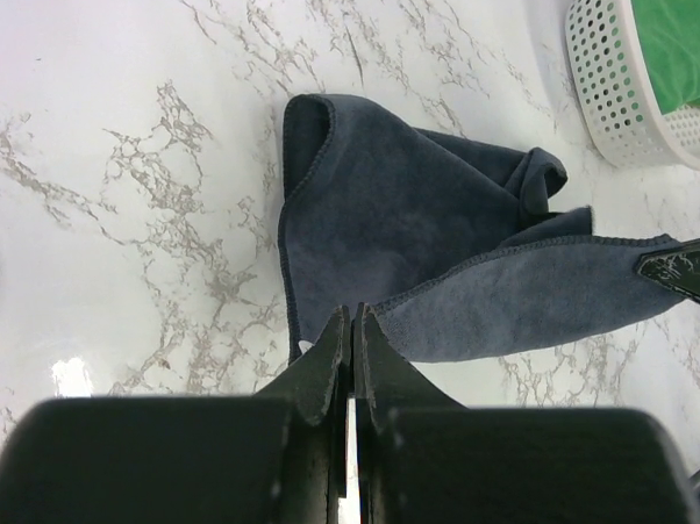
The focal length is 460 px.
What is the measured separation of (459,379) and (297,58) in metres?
0.293

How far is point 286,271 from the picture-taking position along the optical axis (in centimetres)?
32.8

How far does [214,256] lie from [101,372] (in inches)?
3.97

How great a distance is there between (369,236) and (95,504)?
327mm

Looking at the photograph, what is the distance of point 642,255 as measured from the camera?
0.875 ft

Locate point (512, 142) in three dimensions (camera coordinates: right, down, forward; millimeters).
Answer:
(155, -115, 432)

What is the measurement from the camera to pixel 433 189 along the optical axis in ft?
1.225

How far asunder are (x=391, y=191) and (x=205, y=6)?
0.193m

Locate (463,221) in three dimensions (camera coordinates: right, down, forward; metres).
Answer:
(0.096, -0.035, 0.386)

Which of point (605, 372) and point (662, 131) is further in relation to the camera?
point (605, 372)

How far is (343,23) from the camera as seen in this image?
1.229 feet

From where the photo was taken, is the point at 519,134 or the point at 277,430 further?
the point at 519,134

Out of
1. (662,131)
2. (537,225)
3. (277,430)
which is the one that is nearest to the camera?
(277,430)

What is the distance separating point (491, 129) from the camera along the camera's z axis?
0.423 m

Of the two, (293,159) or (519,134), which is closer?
(293,159)

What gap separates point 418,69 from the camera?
399 millimetres

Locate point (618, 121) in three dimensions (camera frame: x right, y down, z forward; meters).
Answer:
(0.258, -0.136, 0.430)

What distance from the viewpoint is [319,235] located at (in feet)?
1.104

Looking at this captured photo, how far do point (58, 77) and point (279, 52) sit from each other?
5.95 inches

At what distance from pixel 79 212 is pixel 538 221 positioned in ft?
1.148

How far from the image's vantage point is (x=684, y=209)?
526 millimetres

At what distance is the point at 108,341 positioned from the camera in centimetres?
28.8

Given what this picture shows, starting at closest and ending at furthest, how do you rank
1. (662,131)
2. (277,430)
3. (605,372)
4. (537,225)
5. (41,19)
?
(277,430) → (41,19) → (537,225) → (662,131) → (605,372)
